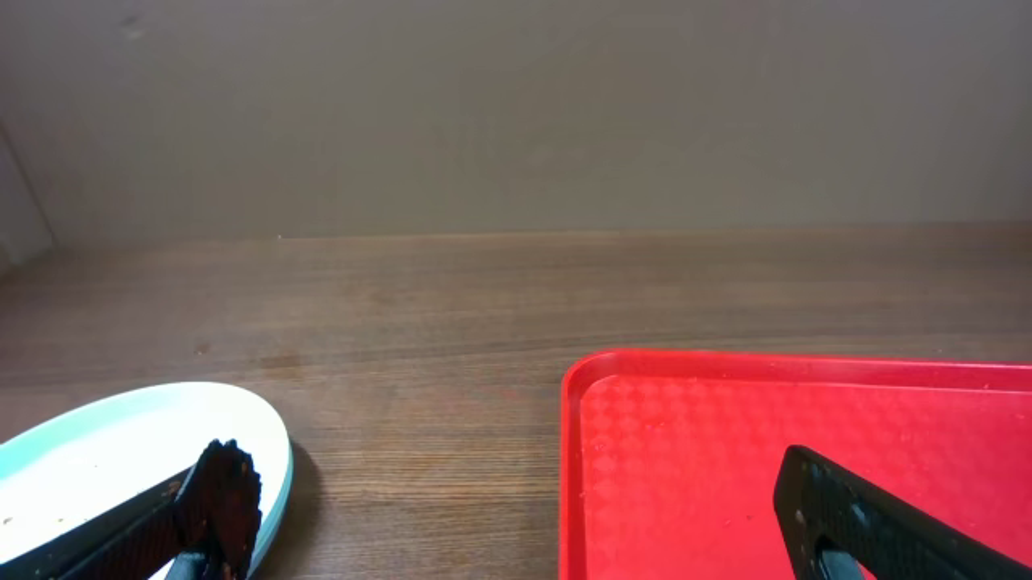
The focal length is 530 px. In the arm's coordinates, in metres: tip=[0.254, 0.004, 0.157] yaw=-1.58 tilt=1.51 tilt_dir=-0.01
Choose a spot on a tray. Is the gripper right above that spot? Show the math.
Tray: pixel (682, 419)
Where the gripper would land: below the picture
Gap right in the picture ≈ 0.106 m
Gap up in the picture ≈ 0.189 m
Picture right, in the arm's axes = (cos(yaw), sin(yaw)) = (cos(-1.58), sin(-1.58)) = (-0.009, -1.000)
Picture up, in the arm's axes = (-sin(yaw), cos(yaw)) = (1.000, -0.009)
Move = gap right × picture right + gap up × picture up = 0.106 × (-0.009, -1.000) + 0.189 × (1.000, -0.009) = (0.188, -0.108) m
Goal = tip + move = (0.254, 0.004) + (0.188, -0.108) = (0.442, -0.104) m
Length of the move = √(0.188² + (-0.108)²) = 0.217 m
Lined up (within 0.02 m)? 0.217 ≥ 0.02, so no
